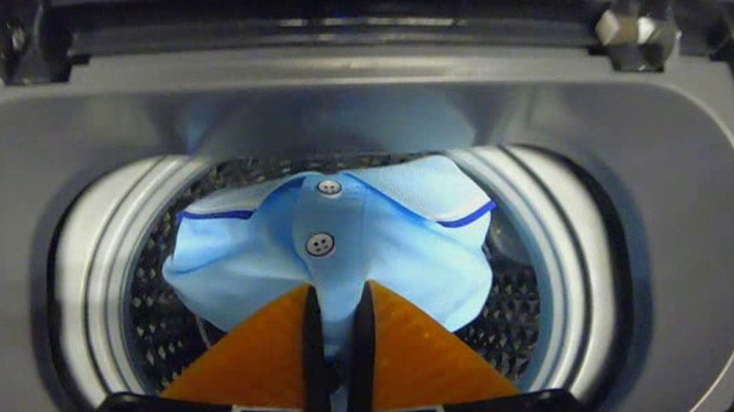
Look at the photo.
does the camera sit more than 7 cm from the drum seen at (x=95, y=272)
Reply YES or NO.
YES
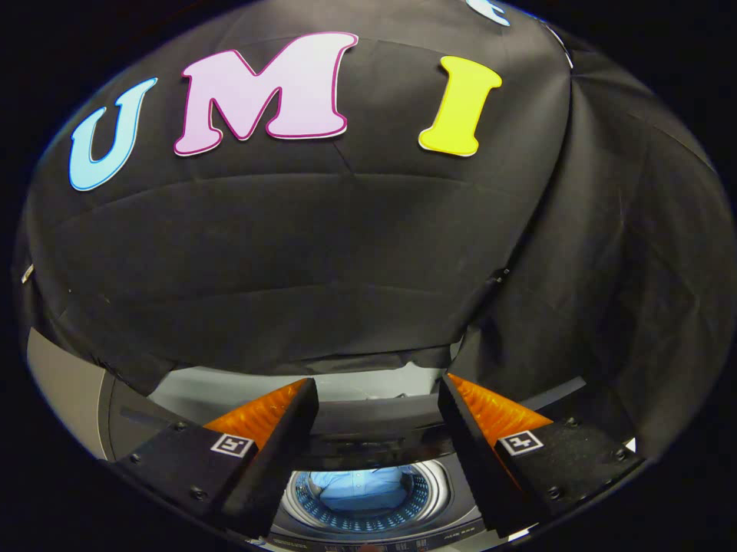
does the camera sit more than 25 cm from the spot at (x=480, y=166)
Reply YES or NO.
YES
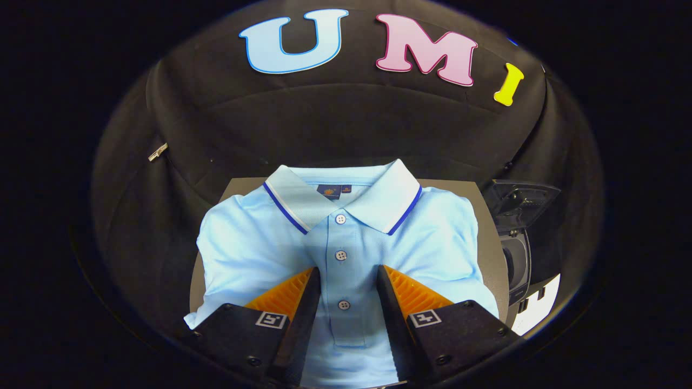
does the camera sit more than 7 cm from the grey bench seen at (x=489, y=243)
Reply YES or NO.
YES
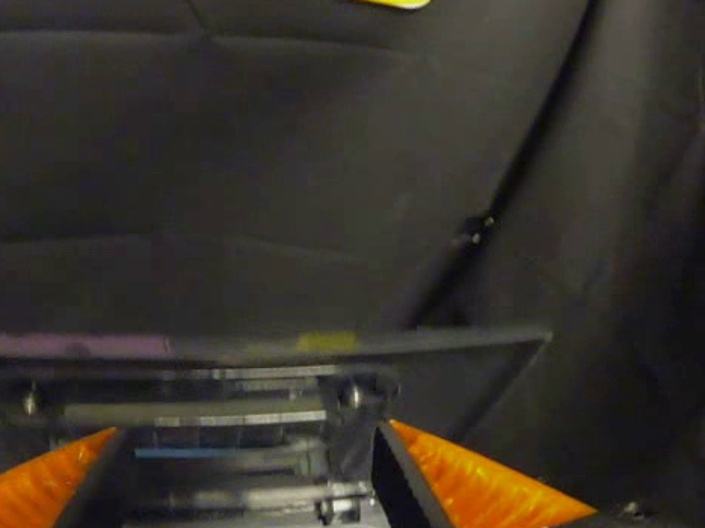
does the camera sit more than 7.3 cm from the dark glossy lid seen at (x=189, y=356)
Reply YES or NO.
YES
